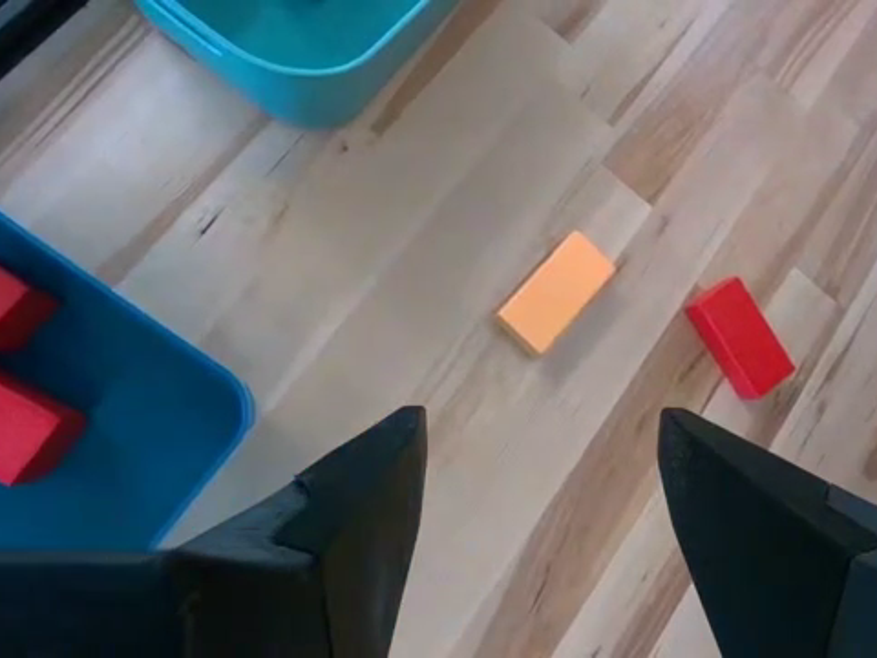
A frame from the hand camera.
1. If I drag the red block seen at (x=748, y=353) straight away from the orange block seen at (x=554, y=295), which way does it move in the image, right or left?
right
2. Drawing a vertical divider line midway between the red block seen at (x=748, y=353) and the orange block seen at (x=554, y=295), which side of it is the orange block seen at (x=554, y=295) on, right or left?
left
